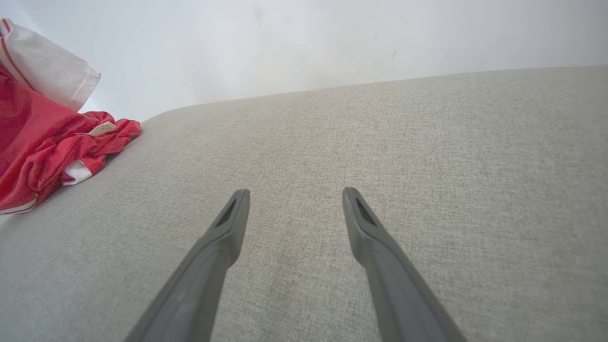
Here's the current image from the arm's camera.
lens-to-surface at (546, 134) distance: 15 centimetres
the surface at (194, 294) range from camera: 6 centimetres
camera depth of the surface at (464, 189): 14 centimetres
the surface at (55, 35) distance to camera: 74 centimetres
